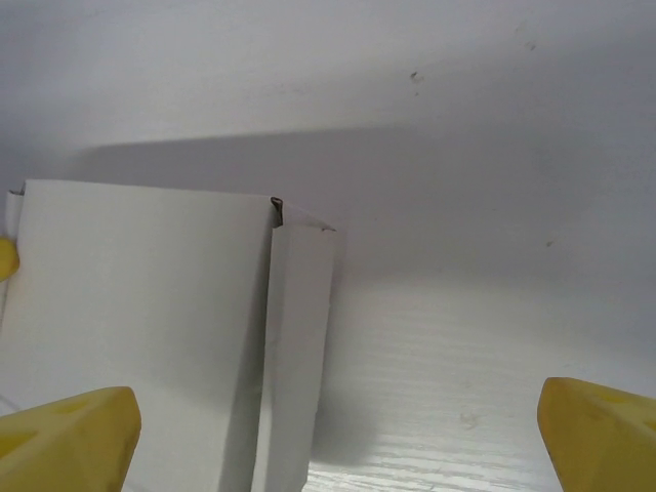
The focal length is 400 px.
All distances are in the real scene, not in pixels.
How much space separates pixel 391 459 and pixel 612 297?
99mm

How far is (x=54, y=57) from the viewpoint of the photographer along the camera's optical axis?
0.230 meters

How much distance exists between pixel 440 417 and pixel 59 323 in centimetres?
15.1

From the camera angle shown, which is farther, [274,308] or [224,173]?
[224,173]

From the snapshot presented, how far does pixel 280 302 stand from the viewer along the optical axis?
0.389ft

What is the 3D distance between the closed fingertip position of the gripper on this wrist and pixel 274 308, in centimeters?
3.5

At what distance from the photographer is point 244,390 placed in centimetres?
12.0

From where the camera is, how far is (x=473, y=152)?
0.148 m

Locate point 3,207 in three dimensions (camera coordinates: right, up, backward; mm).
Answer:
(-195, 23, -237)

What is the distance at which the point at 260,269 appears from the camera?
0.119m

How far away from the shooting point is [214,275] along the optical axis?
0.125m

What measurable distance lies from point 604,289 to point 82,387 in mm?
188

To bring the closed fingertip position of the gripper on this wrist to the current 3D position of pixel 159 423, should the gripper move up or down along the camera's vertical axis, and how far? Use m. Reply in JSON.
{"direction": "down", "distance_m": 0.023}

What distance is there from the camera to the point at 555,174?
138 millimetres

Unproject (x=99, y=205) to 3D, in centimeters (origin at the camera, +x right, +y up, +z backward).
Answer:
(-8.7, 1.5, -15.0)

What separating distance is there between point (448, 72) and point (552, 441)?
127mm

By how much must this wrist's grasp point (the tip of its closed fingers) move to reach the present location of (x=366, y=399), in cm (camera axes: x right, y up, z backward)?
(1.3, -2.5, -6.5)

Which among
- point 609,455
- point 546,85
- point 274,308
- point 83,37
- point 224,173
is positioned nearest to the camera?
point 609,455

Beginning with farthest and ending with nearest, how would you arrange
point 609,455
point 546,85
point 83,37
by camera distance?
point 83,37 → point 546,85 → point 609,455

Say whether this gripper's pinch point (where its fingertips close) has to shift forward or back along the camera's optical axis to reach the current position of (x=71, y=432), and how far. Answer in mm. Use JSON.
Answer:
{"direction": "back", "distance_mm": 21}

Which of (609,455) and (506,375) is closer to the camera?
(609,455)

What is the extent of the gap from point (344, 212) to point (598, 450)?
0.370 ft

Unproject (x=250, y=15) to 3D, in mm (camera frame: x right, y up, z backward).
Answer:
(-37, 106, -184)

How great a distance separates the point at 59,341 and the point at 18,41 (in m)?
0.201

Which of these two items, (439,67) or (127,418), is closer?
(127,418)

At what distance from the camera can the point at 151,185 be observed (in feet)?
0.661

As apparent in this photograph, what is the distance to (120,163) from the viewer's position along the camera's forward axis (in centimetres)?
20.9
